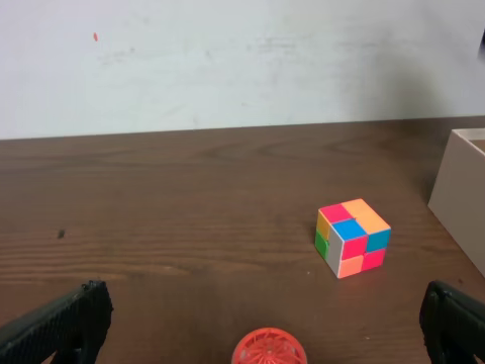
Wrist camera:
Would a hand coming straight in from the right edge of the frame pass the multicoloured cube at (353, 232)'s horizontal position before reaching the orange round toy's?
yes
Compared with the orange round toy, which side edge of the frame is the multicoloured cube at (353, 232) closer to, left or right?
right
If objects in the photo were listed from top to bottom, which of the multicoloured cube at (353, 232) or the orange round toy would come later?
the orange round toy
